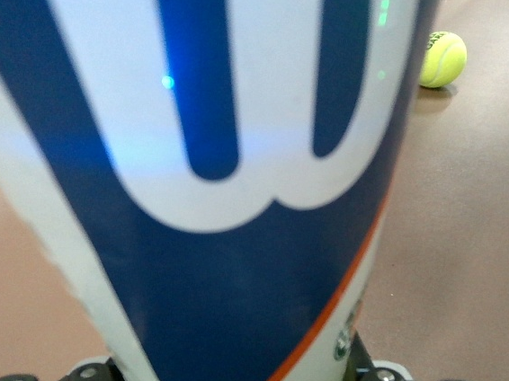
- Tell me whether the yellow tennis ball sits left of the fingers.
1) No 2) Yes
- 1)
- how far till the fingertips are even with the yellow tennis ball
1) 28 cm 2) 16 cm
- 1)
- Quick one: in the hand's frame, is the yellow tennis ball up or down from the tool line, and how far?
1) up by 23 cm 2) down by 23 cm
- 1)
